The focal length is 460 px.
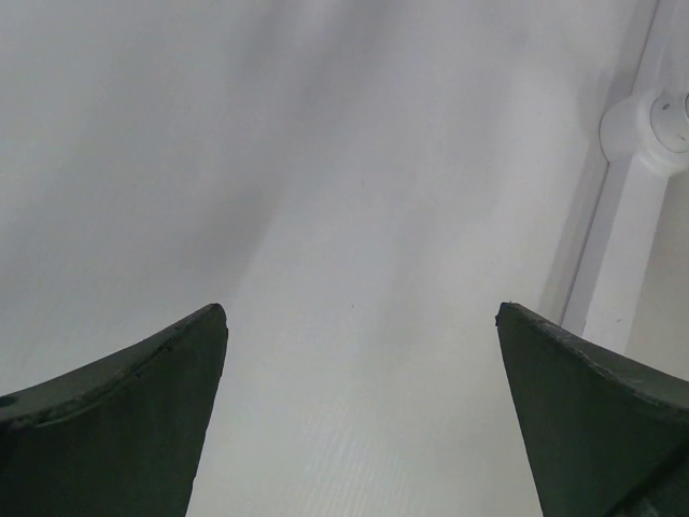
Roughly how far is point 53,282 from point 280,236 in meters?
0.103

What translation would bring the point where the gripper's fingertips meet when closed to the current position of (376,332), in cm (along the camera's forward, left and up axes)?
(8.7, -1.1, -1.9)

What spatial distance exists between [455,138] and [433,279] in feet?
0.285

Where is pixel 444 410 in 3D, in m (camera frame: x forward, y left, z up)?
(0.235, -0.051, -0.078)

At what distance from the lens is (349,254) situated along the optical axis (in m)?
0.242

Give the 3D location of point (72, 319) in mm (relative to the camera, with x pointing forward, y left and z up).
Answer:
(211, 121, -27)

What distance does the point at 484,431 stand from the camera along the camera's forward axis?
0.237 metres

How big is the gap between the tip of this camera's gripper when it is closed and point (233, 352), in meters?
0.096

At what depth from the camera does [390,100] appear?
26.6cm

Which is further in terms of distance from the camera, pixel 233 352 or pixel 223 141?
pixel 223 141

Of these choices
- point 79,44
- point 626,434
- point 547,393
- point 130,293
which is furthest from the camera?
point 79,44

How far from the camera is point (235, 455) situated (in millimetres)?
212

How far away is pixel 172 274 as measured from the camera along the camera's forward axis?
0.223 metres

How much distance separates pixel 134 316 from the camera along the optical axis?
216 millimetres

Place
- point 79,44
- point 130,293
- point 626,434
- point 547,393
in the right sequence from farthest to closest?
point 79,44 → point 130,293 → point 547,393 → point 626,434

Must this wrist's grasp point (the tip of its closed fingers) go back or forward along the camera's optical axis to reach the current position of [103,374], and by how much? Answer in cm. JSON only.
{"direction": "back", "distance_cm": 5.7}

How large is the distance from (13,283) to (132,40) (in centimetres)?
13.4

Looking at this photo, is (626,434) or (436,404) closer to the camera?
(626,434)

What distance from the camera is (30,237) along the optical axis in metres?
0.214

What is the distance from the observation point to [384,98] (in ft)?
0.873

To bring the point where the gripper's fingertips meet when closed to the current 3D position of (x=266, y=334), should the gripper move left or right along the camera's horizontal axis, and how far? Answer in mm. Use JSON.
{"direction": "left", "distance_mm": 43}

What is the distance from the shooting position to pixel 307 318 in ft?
0.758

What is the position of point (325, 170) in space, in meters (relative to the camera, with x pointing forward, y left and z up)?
(0.249, 0.010, 0.047)

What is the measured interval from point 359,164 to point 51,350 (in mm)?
171

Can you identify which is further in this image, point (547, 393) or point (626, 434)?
point (547, 393)

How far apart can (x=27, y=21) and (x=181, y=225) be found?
128 millimetres

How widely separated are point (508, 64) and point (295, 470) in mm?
268
